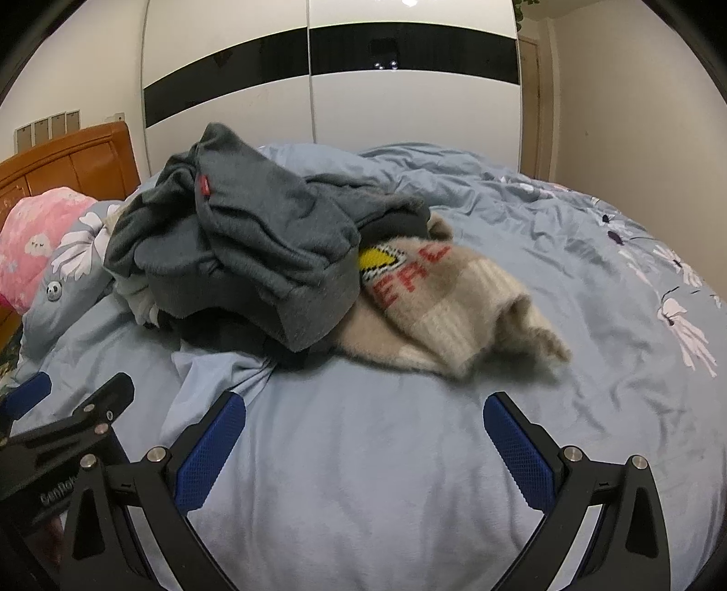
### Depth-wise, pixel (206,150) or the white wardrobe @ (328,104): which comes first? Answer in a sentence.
Pixel (206,150) is nearer.

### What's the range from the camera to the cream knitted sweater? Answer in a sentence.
The cream knitted sweater sits about 20.3 centimetres away.

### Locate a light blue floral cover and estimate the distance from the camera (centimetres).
(593,282), 26.7 centimetres

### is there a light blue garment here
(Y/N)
Y

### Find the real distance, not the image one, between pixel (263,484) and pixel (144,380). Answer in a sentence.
My estimate is 17.2 centimetres.

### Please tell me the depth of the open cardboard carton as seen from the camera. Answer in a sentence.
The camera can't see the open cardboard carton from here.

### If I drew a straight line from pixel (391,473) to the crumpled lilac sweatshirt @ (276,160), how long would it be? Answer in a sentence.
I can't find the crumpled lilac sweatshirt in this picture.

